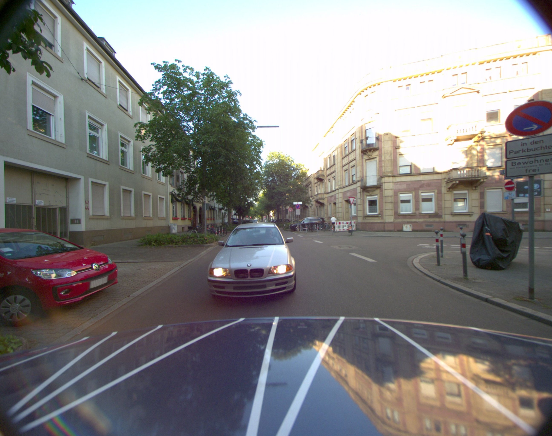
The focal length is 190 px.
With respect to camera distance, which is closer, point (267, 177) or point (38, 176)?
point (38, 176)

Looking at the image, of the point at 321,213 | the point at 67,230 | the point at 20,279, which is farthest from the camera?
the point at 321,213

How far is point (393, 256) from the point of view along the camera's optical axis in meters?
8.01

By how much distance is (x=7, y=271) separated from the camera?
9.90ft

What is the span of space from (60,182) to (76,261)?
31.6ft

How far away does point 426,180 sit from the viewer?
55.8 feet

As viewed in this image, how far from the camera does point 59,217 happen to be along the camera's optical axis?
9.77 meters

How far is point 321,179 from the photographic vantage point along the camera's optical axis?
30.4 metres

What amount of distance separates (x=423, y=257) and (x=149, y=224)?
19.1 m

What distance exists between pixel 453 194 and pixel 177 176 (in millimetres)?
27333

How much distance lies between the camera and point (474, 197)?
15.9 meters

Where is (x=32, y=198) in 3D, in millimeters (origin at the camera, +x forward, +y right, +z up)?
(8597, -10831, 977)

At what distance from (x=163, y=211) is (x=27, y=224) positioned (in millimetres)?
11141

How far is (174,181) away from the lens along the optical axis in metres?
22.4

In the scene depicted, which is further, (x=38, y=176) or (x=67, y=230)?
(x=67, y=230)

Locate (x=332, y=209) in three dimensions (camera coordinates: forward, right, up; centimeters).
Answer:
(2718, 785, 144)

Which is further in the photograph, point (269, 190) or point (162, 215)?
point (269, 190)

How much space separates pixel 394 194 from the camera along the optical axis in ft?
57.9

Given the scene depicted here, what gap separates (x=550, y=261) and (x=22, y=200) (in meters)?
20.1

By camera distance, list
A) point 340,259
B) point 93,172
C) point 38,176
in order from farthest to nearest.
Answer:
point 93,172
point 38,176
point 340,259

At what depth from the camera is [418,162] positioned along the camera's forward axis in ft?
56.1

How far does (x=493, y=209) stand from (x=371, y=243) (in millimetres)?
12943

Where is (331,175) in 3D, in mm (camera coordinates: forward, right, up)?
(27462, 7671, 6257)
